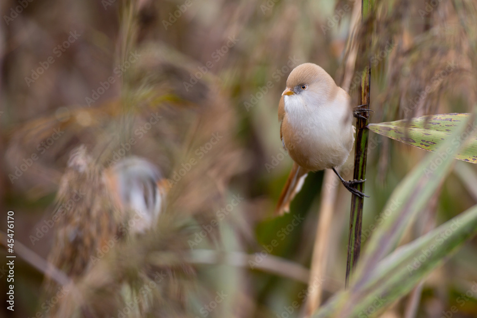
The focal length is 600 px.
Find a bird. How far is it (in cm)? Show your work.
Pixel: (314, 128)
Edge pixels: (288, 210), (318, 66)
Span in the image = √((318 − 288)² + (210 − 66)²) = 147 px
Actual span ≈ 9.5 cm
Distance = focal length × actual span ÷ span in the image = 600 × 9.5 ÷ 147 = 38.8 cm
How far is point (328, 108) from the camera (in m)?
0.38
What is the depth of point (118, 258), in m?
0.40
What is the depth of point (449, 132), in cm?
33.0
